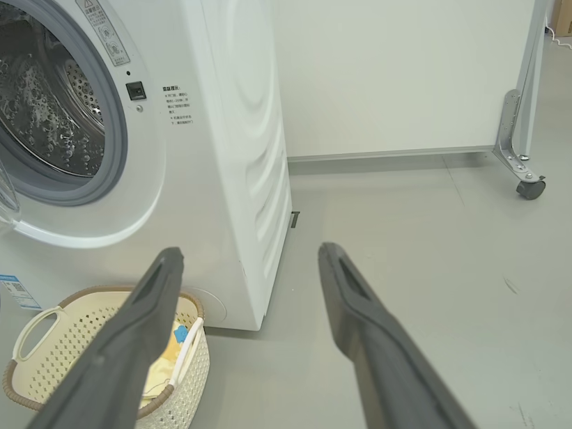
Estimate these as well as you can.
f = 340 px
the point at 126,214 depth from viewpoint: 543 millimeters
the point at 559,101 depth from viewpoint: 1476 millimeters
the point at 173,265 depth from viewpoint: 96 millimeters
